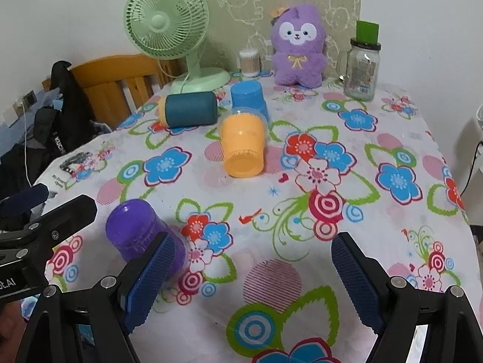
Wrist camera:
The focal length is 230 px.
Check whether the width of the orange cup at <243, 131> is under 10 cm. True or false?
Answer:
True
Range to the blue cup at <247, 93>? Report lengths in cm. Reply in plain English.
Answer:
It's 34 cm away.
Length of the orange cup at <243, 131> (longest side)? Report lengths in cm. Reply in plain English.
Answer:
It's 10 cm long.
Which is the more faraway one, the purple plush toy at <298, 34> or the orange cup at <243, 131>? Reply in plain English.
Answer:
The purple plush toy is deeper.
How long would a straight line from the orange cup at <243, 131> to the blue cup at <247, 93> be? Report lengths in cm. Reply in plain English.
Answer:
The distance is about 8 cm.
